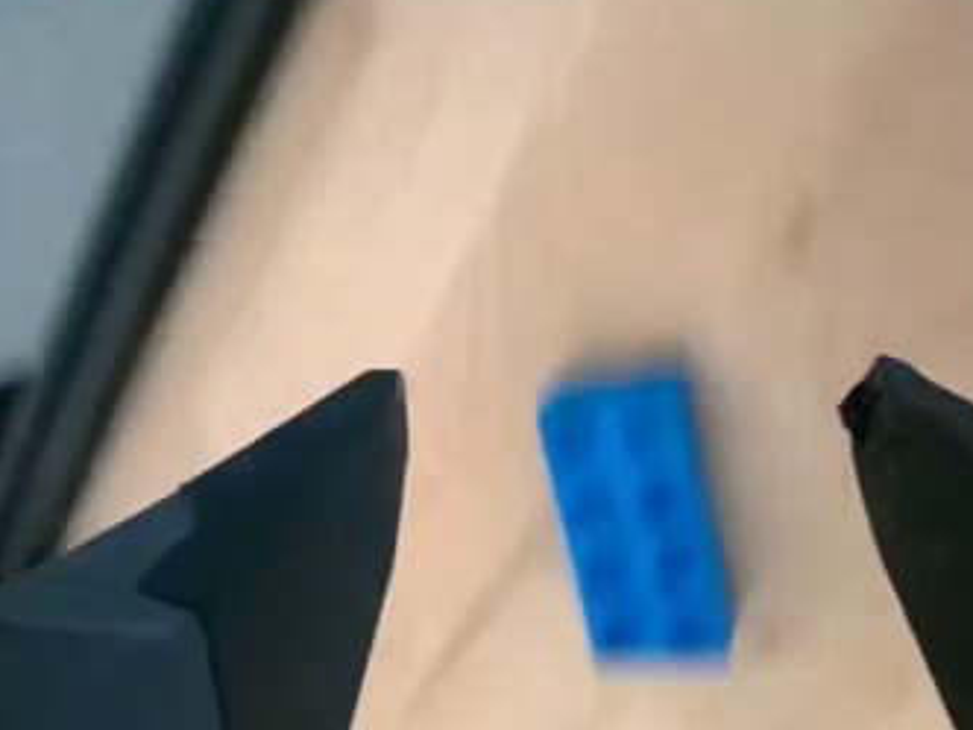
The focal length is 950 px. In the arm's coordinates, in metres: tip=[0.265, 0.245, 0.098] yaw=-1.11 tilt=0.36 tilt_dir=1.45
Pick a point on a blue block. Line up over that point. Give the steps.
Blue block: pixel (616, 417)
Where the gripper would land: (734, 281)
Error right in the picture: about -0.024 m
Error up in the picture: about -0.030 m
Picture right, in the arm's axes = (cos(yaw), sin(yaw)) = (cos(-1.11), sin(-1.11)) = (0.445, -0.896)
Picture up, in the arm's axes = (-sin(yaw), cos(yaw)) = (0.896, 0.445)
Move = error right * picture right + error up * picture up = -0.024 * (0.445, -0.896) + (-0.030) * (0.896, 0.445) = (-0.038, 0.008) m
Goal = tip + move = (0.265, 0.245) + (-0.038, 0.008) = (0.227, 0.253) m
Distance to move = sqrt((-0.038)^2 + 0.008^2) = 0.039 m
Lined up before moving (within 0.02 m)? 0.039 >= 0.02, so no
